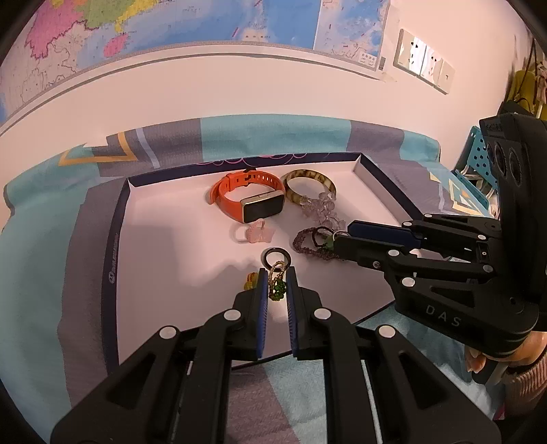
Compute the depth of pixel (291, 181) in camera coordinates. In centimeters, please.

Looks like 24.6 centimeters.

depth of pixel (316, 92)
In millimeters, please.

I'd estimate 288 millimeters.

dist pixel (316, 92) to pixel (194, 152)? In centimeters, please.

Roughly 21.2 centimeters in a straight line.

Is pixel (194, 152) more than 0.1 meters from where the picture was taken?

yes

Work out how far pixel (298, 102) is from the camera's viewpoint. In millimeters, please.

That's 292 millimeters.

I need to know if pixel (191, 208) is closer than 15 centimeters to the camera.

no

